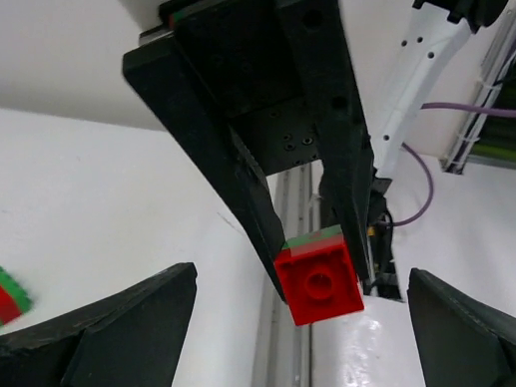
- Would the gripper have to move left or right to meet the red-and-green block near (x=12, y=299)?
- Left.
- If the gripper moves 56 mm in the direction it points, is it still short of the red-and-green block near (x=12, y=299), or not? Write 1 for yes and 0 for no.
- 1
